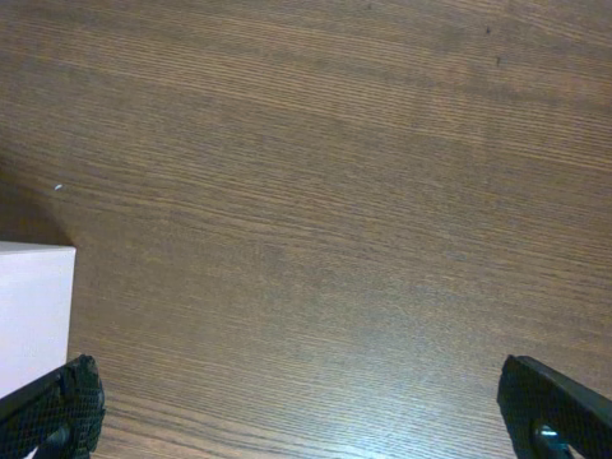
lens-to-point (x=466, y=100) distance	12.9 inches.
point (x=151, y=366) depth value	12.4 inches.
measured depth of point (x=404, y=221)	12.8 inches.
